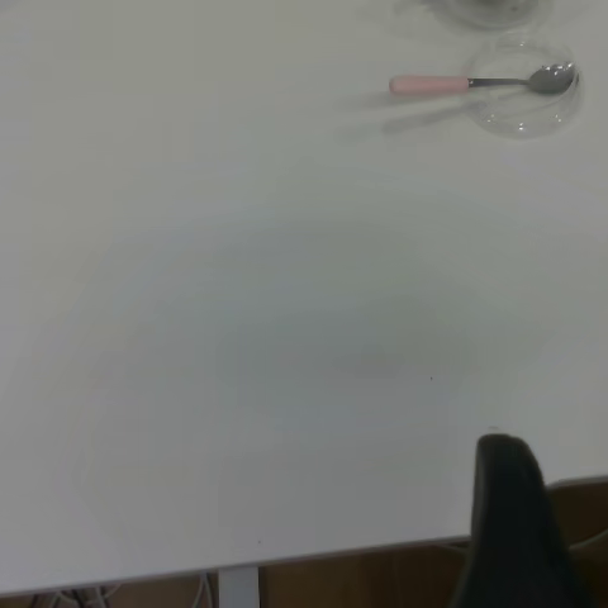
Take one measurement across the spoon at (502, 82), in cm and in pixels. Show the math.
Physical size ≈ 13.4 cm
Opposite edges: (392, 92), (574, 77)
Size in the image = √((574 - 392)² + (92 - 77)²) = 183 px
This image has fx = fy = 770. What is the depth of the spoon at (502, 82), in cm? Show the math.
Depth = focal length × physical size / size in the image = 770 × 13.4 / 183 = 56.4 cm
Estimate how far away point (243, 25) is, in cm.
61.6
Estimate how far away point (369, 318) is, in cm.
51.3
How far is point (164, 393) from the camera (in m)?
0.498
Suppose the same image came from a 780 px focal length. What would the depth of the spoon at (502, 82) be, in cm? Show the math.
Depth = focal length × physical size / size in the image = 780 × 13.4 / 183 = 57.1 cm
